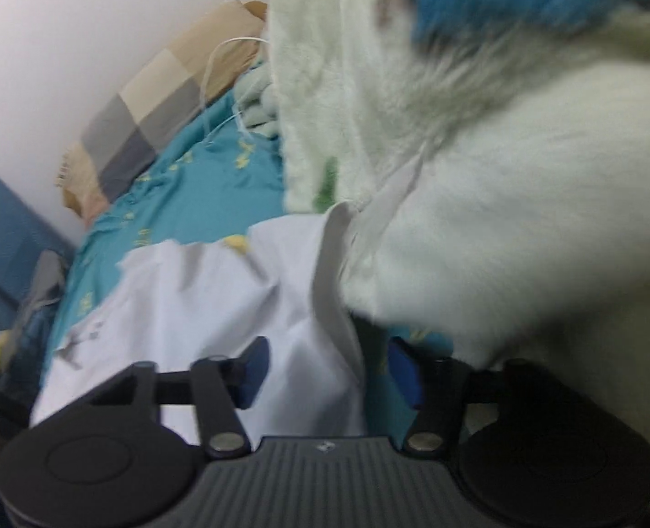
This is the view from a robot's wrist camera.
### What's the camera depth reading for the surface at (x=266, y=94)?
39.3 centimeters

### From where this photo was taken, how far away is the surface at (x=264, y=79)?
39.7 centimeters

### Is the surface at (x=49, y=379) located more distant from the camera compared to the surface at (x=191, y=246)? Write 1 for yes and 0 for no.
1

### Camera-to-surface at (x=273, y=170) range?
36.2 centimeters

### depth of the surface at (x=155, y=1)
70.7 centimeters

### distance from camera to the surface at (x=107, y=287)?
43.3 centimeters

